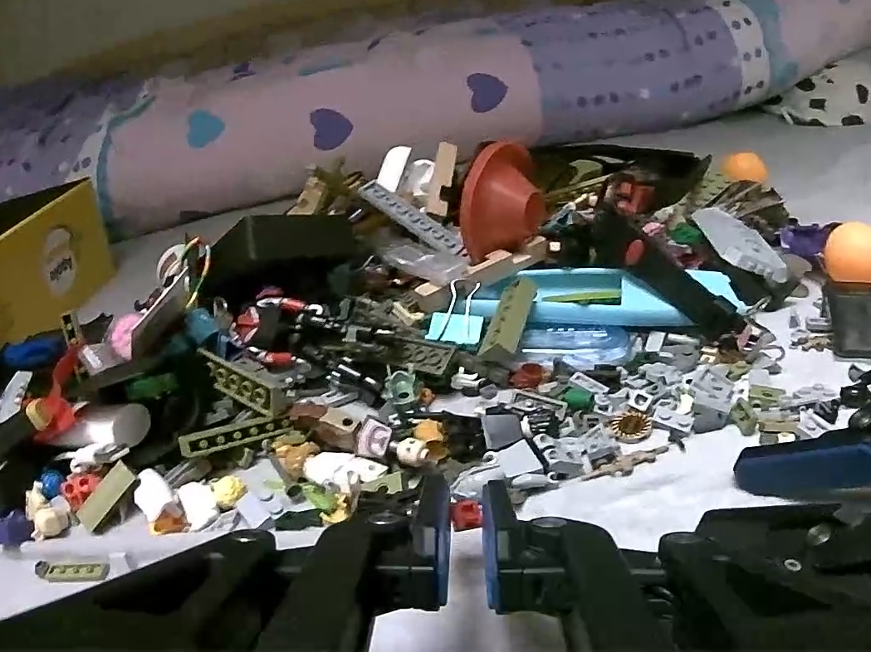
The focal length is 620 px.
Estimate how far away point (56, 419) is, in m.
0.240
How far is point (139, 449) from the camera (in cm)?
25.2
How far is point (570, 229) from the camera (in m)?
0.326
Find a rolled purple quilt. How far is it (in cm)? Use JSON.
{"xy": [428, 100], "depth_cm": 60.4}
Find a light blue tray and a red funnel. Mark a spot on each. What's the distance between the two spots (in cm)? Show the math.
Light blue tray: pixel (569, 299), depth ~ 30.7 cm
Red funnel: pixel (498, 196), depth ~ 31.7 cm
Gap across the image ~ 6.5 cm
Depth gap = 31.7 - 30.7 = 1.0 cm
Distance = sqrt(gap across the image**2 + depth gap**2) = sqrt(6.5**2 + 1.0**2) = 6.6 cm
